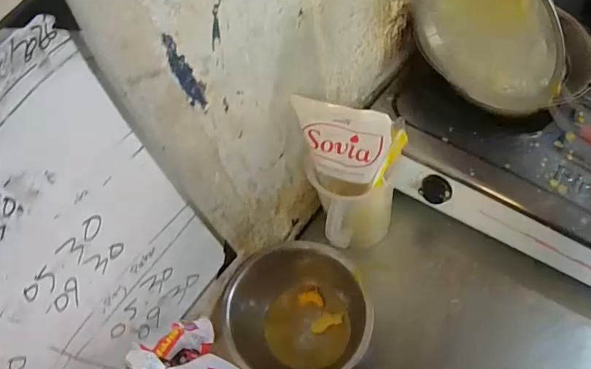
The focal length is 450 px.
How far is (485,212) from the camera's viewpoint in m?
0.60

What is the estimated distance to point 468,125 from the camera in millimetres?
627

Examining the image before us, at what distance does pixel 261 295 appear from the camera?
0.66m

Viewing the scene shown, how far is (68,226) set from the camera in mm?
320

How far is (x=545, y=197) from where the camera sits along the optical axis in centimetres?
52.9

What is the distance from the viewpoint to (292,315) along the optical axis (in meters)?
0.63

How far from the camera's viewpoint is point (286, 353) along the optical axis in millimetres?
604

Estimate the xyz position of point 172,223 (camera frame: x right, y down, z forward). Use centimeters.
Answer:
(-12.1, 3.6, 42.3)

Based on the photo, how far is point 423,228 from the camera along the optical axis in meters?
0.67

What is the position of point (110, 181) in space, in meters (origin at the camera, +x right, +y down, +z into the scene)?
(-0.149, -0.003, 0.337)

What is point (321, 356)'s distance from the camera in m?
0.59

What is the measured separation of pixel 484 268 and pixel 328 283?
23.0 cm

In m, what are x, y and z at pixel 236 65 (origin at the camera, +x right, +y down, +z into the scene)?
(-0.058, -0.108, 0.406)
